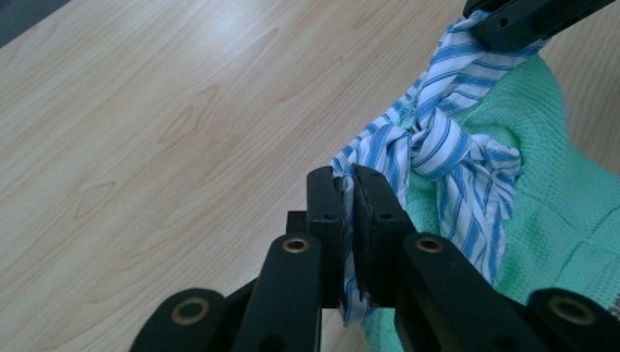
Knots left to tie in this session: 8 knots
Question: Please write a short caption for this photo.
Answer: Robot grippers handle a knotted piece of striped fabric.

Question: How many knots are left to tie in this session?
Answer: There are 8 knots left to tie.

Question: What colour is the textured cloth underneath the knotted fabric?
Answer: The textured cloth is mint green.

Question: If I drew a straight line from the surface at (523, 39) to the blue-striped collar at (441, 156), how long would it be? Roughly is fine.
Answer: About 6cm

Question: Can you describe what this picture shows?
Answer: Black robot grippers are holding blue-and-white striped fabric that is tied in a knot over a mint green textured cloth on a wood-grain surface.

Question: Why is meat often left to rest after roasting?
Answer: Resting helps the meat hold on to its juices when it is cut.

